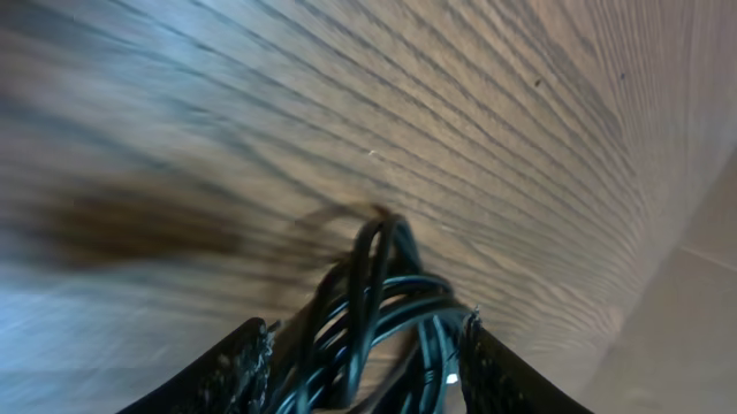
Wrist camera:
### What's the range from the camera to pixel (402, 386) in cm? Digits only.
18.9

### closer to camera: pixel (456, 105) or pixel (55, 281)?
pixel (55, 281)

### Pixel (614, 70) is further than pixel (207, 142) by how much in cm? Digits only.
12.9

